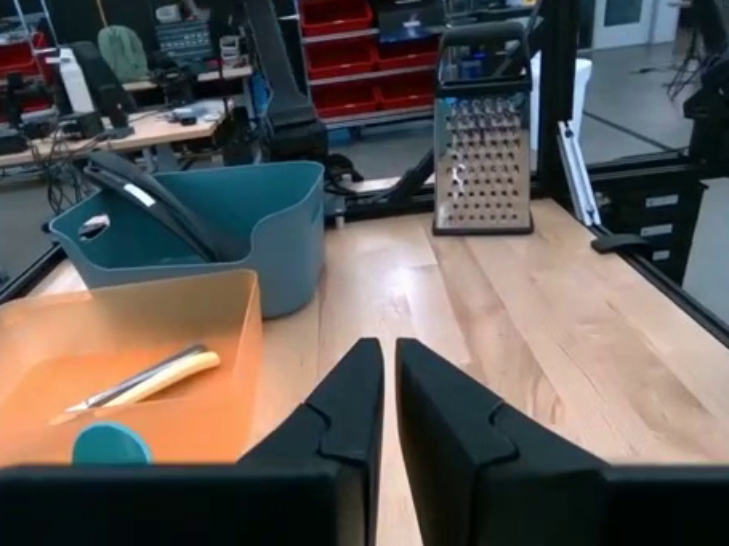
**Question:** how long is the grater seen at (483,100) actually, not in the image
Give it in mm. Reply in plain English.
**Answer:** In real life, the grater seen at (483,100) is about 253 mm long.

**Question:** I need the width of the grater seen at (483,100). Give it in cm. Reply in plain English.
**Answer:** The real-world width of the grater seen at (483,100) is close to 11.5 cm.

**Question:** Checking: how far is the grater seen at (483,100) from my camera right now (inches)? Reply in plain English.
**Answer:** Seen from the camera, the grater seen at (483,100) lies at a depth of 25.0 in.

